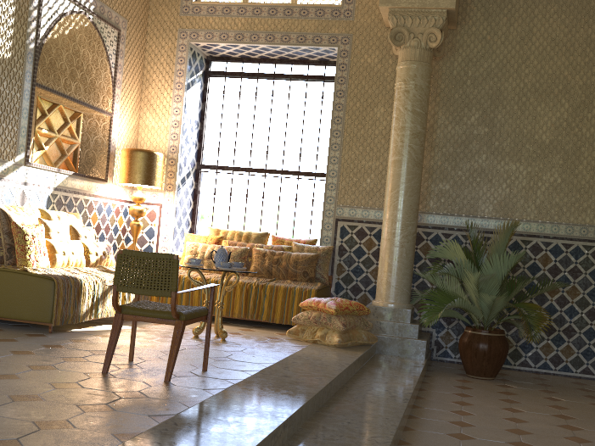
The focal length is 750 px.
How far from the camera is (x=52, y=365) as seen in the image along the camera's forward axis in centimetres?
738

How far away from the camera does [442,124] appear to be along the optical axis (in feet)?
42.6

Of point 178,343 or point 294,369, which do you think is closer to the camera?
point 178,343

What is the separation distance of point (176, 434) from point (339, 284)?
323 inches

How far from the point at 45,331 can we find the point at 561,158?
8.54 meters

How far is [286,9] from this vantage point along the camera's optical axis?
1372 centimetres

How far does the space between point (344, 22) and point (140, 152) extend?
14.0ft

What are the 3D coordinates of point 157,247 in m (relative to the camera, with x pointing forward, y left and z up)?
(14.06, 2.61, -0.46)

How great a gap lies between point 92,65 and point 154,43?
2.10m

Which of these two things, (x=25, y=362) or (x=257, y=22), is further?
(x=257, y=22)

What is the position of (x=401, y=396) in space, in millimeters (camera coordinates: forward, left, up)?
(8345, -1162, -1948)

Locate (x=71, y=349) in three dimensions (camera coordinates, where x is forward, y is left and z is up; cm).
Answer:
(840, 253, -142)

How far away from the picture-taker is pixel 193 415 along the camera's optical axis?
19.1 ft

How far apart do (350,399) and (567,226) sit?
6278mm

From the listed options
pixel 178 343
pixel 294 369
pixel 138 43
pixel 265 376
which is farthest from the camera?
pixel 138 43

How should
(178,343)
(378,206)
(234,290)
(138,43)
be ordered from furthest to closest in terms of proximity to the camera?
(138,43)
(378,206)
(234,290)
(178,343)

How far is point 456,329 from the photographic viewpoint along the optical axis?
12.8m

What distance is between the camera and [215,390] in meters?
6.84

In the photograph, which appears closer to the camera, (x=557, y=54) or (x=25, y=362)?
(x=25, y=362)

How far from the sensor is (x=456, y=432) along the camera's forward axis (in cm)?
759

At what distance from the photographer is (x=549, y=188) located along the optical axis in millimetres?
12548

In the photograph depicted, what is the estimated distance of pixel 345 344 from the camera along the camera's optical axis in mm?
10688

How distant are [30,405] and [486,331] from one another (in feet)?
24.1
